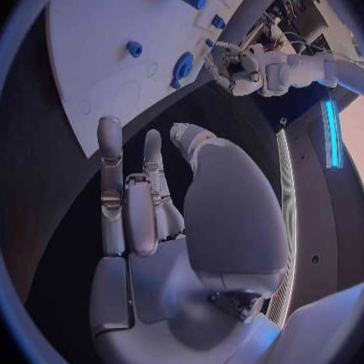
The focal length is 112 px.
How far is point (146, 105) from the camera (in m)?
0.222
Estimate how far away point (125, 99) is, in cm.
14.8
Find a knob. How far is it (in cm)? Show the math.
Location: (182, 66)
Edge pixels: (173, 88), (190, 53)
Apparent size = √((190 − 173)² + (88 − 53)²) = 39 px
True size ≈ 7.9 cm
Depth = focal length × true size / apparent size = 112 × 7.9 / 39 = 22.7 cm
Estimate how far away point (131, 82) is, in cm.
13.5
